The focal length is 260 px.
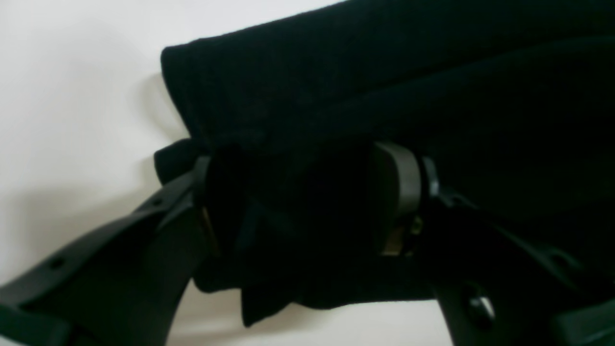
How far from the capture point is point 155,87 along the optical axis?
127mm

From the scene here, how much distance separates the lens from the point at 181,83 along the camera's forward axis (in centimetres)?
11.3

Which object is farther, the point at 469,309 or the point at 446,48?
the point at 446,48

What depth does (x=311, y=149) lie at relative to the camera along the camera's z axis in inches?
4.53

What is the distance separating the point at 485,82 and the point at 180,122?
0.14 meters

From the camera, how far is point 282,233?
0.12 metres

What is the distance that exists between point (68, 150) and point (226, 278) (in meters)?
0.11

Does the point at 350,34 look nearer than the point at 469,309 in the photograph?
No

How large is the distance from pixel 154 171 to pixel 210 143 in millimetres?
48

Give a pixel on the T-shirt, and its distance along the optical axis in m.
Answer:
(385, 72), 0.112 m

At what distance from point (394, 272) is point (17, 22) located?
0.22 m

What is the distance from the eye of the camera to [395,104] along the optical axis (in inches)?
4.44

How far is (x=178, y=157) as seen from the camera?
0.12 m

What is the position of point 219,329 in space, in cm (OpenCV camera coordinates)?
(-5.9, 9.7, 16.3)

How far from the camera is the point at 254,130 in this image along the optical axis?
0.11m

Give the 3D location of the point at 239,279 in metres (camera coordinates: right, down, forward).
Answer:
(-0.035, 0.050, 0.124)

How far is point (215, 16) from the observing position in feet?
0.39
